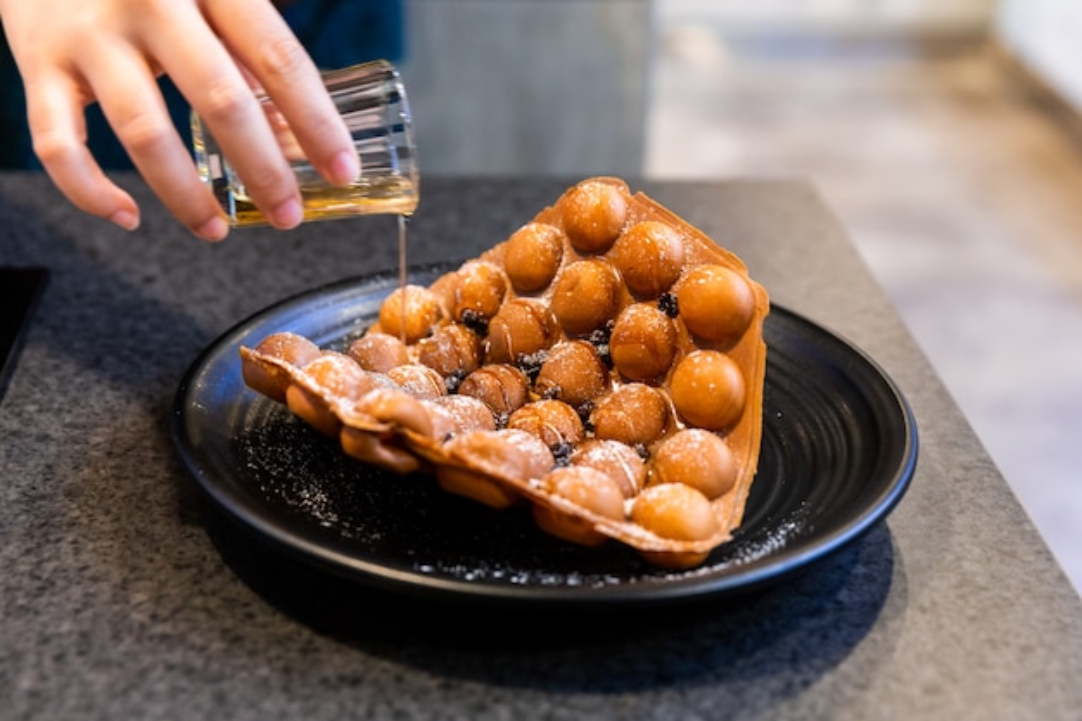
Q: I want to know how far the bubble waffle at column 562, row 376 is from the camera. Answer in cm. Just the number.
A: 68.7
Q: Along its longest axis, how long is the black ceramic plate? Answer in cm. Just the number.
A: 25.0
Q: Please estimate the real-world length of the bubble waffle at column 562, row 376, taking its longest visible dimension. Answer in cm. Just the number.
A: 18.7
Q: Please report the distance between the lens and the black ceramic plate. Answer in cm. Just the number.
A: 60.5
